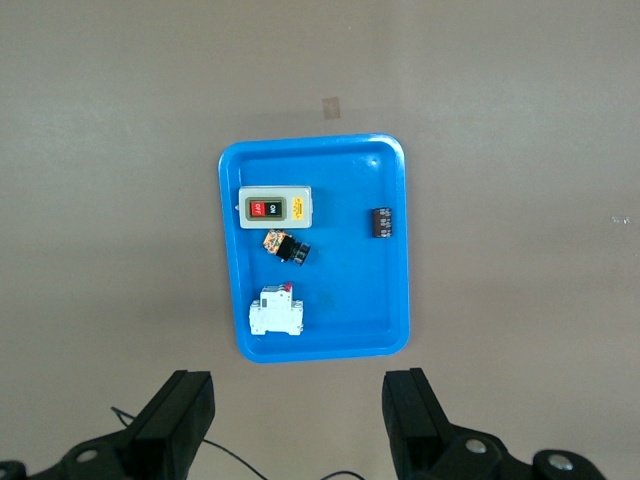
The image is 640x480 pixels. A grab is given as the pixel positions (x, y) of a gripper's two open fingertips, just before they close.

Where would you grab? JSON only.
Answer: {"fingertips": [[276, 178], [277, 232]]}

